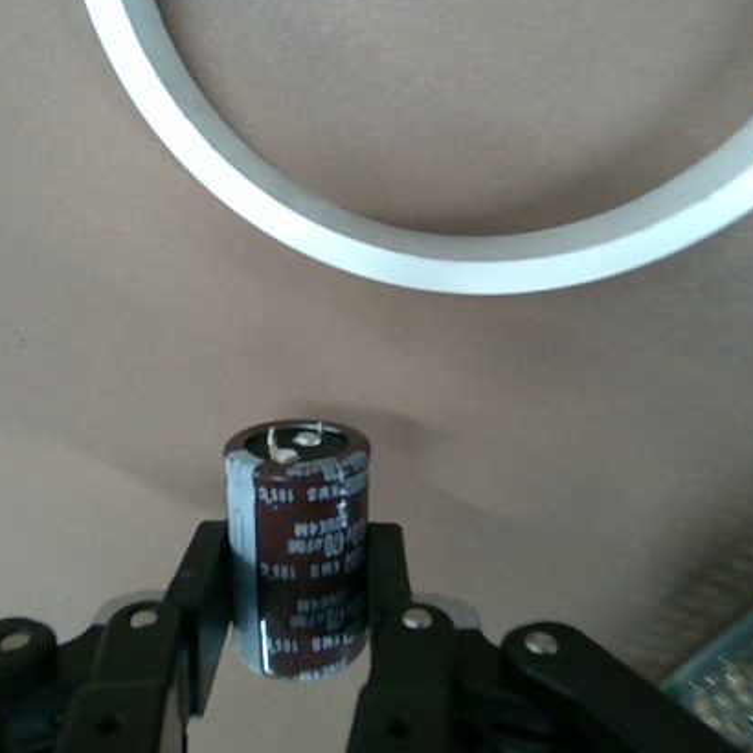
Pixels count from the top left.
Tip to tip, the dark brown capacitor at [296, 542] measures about 5.3 cm.
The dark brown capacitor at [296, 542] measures 2.8 cm across.
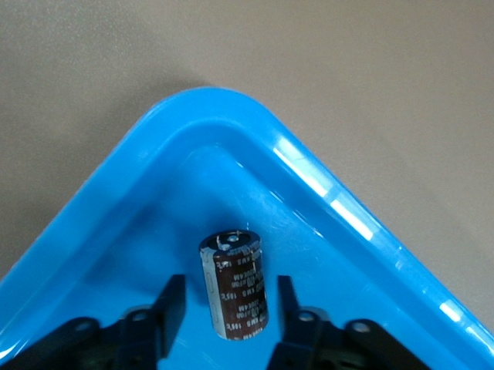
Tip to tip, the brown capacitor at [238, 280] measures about 5.2 cm.
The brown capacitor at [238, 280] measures 2.8 cm across.
